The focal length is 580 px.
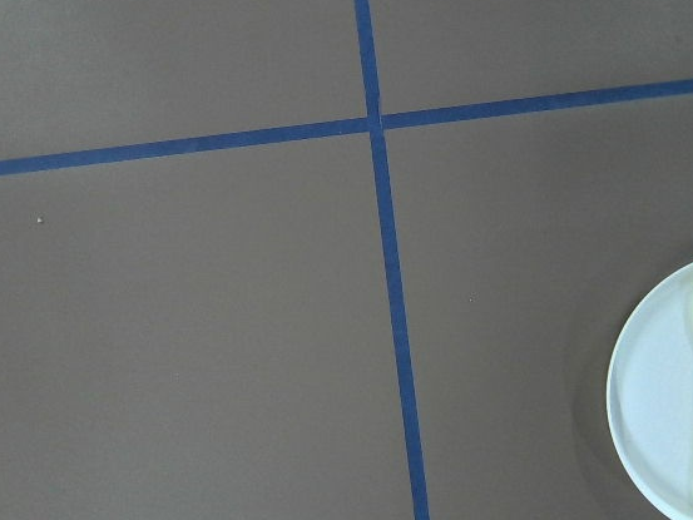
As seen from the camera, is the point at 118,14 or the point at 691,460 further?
the point at 118,14

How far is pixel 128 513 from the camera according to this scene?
15.85 inches

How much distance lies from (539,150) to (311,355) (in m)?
0.208

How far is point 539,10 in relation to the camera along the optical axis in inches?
15.69

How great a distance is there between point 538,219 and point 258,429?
239 mm

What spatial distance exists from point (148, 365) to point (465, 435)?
22.4 cm

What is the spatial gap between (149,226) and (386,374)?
19.3cm

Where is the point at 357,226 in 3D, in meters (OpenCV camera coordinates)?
(0.008, -0.023, 0.400)

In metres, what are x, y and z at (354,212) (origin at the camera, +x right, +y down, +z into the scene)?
(0.005, -0.033, 0.400)

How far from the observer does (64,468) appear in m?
0.405

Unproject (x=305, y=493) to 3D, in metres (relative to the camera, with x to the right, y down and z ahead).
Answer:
(-0.028, 0.161, 0.398)

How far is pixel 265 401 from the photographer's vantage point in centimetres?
40.0

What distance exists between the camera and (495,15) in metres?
0.399

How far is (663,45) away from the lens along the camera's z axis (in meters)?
0.395

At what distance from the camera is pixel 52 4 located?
41.1cm

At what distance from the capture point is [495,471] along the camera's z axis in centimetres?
39.3

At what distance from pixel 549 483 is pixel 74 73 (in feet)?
1.418

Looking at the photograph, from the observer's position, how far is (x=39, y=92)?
410 mm

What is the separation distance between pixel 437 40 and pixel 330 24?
0.244ft
